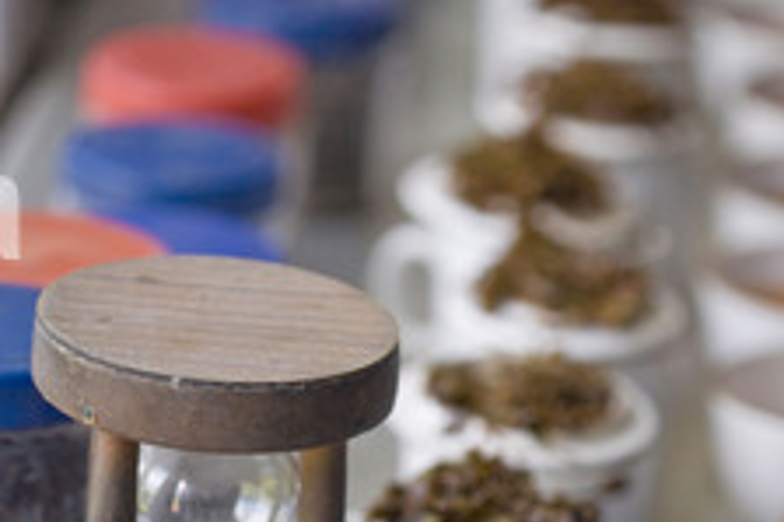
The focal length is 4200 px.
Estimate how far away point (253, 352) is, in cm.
101.1
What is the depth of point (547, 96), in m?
1.590
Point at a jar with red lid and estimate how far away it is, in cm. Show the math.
Pixel: (204, 89)
Edge pixels: (89, 50), (302, 124)
Size in the image = sqrt((302 - 89)^2 + (124 - 50)^2) = 225 px
Real size: about 8.3 cm
Distance = focal length * real size / size in the image = 4200 * 8.3 / 225 = 154.9 cm
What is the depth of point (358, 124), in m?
1.715
